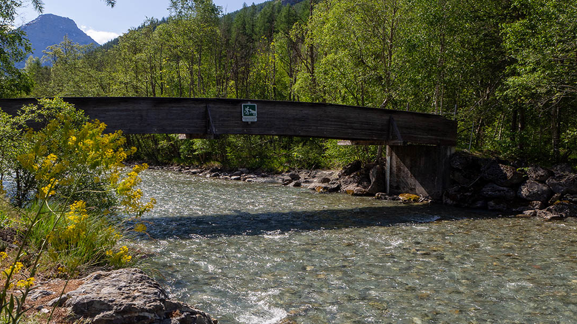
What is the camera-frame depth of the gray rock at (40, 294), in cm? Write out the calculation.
Edges: (28, 298), (50, 291)
Actual size across the line of sight ≈ 21.4 cm
Size in the image = √((50 - 28)² + (298 - 291)²) = 23 px
Focal length ≈ 390 px
Distance from the camera = focal length · actual size / size in the image = 390 · 21.4 / 23 = 362.9 cm
